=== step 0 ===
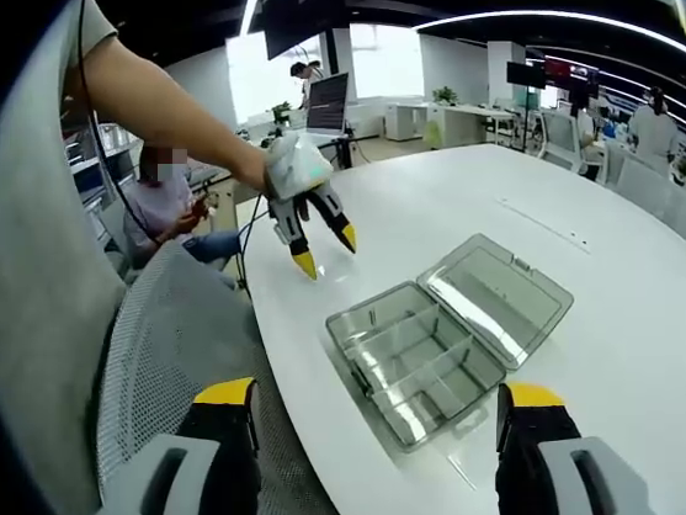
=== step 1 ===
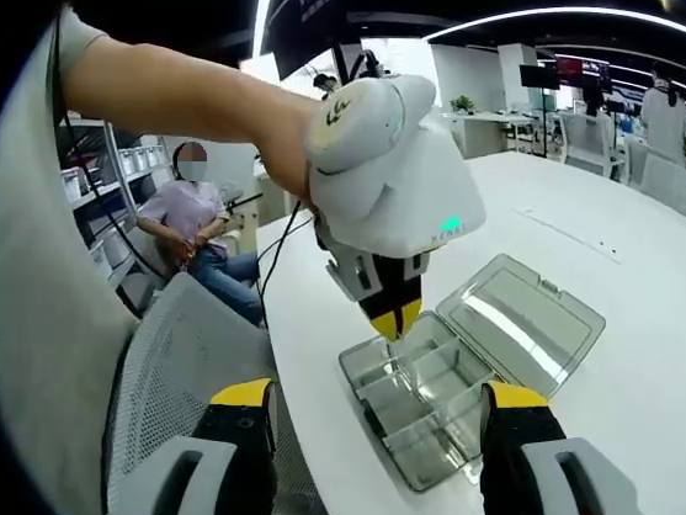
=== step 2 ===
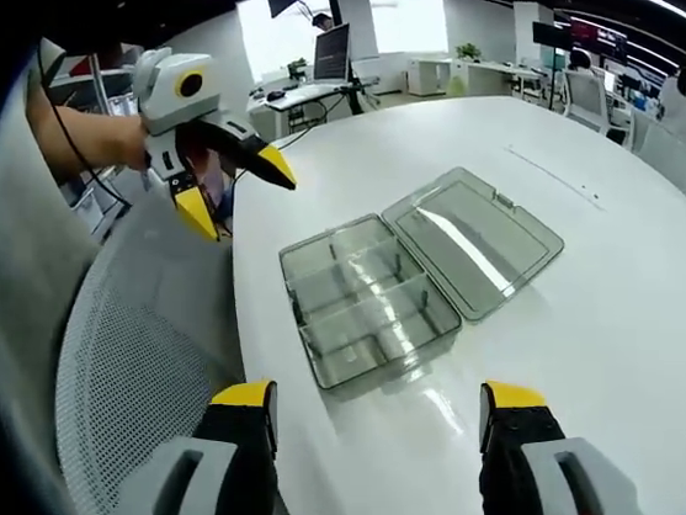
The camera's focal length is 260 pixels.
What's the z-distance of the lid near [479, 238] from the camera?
Approximately 22.5 cm
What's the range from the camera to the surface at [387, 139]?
Approximately 57.3 cm
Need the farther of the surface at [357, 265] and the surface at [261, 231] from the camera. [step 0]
The surface at [261, 231]
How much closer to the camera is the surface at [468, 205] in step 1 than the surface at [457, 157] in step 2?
35.5 cm
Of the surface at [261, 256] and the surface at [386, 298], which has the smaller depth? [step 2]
The surface at [386, 298]
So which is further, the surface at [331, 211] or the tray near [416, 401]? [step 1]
The tray near [416, 401]
